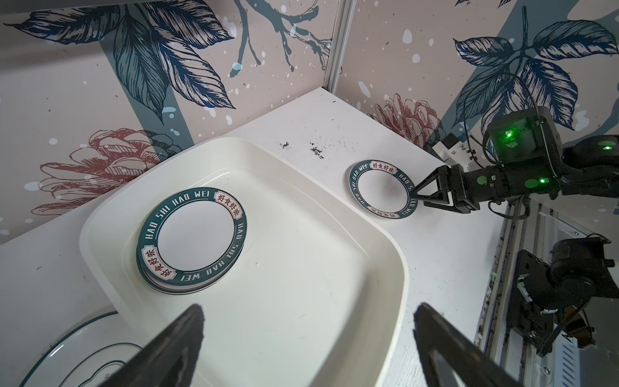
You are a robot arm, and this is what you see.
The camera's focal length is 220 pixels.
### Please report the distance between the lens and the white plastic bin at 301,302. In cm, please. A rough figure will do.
38 centimetres

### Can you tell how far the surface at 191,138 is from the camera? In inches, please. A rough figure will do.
22 inches

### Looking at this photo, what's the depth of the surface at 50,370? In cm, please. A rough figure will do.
29 centimetres

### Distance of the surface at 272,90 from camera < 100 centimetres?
Yes

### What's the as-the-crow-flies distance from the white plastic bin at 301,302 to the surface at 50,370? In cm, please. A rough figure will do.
35 centimetres

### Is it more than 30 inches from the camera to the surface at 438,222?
No

